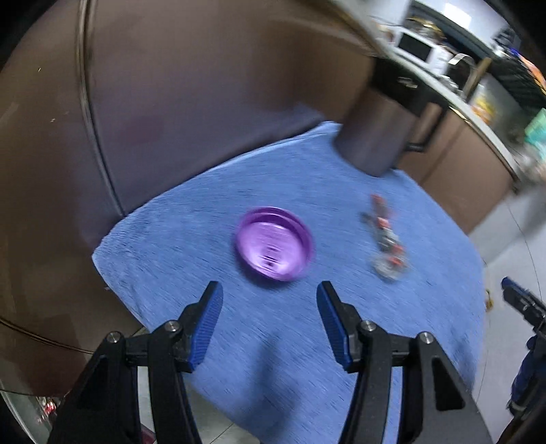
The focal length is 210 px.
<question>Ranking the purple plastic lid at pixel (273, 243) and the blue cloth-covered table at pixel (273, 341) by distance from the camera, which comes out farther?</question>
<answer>It would be the purple plastic lid.</answer>
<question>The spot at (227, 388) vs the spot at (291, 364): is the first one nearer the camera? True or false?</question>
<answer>True</answer>
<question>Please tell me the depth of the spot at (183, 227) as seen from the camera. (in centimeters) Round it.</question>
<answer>The camera is 20 cm from the spot at (183, 227).</answer>
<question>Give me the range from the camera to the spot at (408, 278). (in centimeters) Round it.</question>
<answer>Roughly 24 cm from the viewpoint.</answer>
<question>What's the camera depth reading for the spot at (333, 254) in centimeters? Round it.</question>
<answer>It's roughly 24 cm from the lens.</answer>
